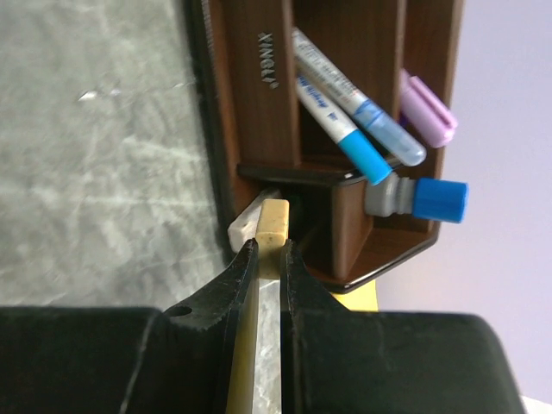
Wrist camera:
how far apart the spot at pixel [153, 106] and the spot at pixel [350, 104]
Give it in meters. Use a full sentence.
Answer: The actual distance between the spot at pixel [153, 106] and the spot at pixel [350, 104] is close to 0.103m.
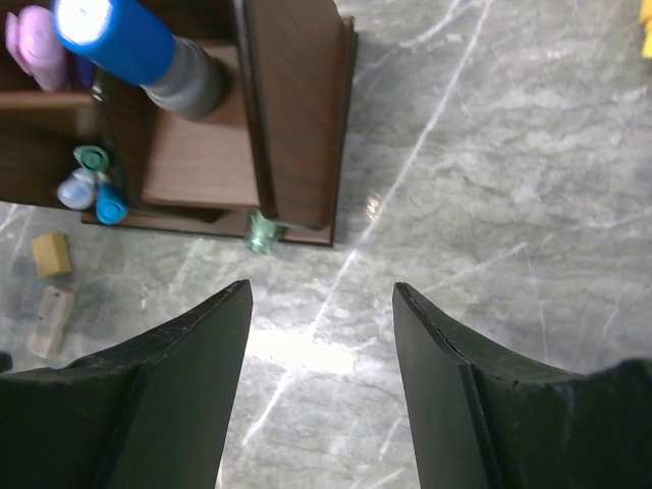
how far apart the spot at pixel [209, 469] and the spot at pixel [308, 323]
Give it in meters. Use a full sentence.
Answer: The actual distance between the spot at pixel [209, 469] and the spot at pixel [308, 323] is close to 0.163m.
